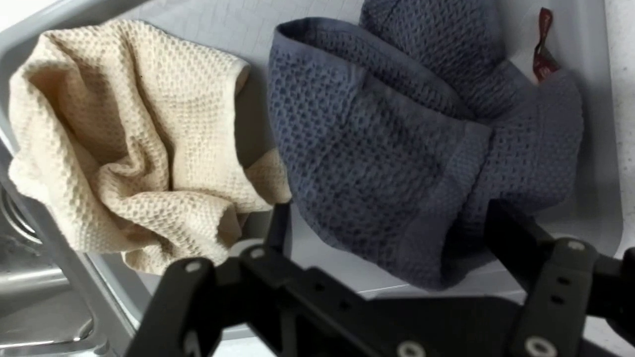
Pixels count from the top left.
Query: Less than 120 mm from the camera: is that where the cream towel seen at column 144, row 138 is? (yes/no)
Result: no
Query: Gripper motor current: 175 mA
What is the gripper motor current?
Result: 175 mA
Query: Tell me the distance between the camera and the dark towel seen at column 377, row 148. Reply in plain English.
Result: The dark towel seen at column 377, row 148 sits about 169 mm away.
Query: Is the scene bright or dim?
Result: Bright
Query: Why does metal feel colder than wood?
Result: Metal conducts heat away from your skin faster than wood does.
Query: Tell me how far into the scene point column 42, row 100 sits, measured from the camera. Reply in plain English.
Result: Approximately 211 mm.
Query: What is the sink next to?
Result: The grey tray
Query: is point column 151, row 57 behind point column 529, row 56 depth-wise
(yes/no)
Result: yes
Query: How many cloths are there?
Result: There are two cloths.
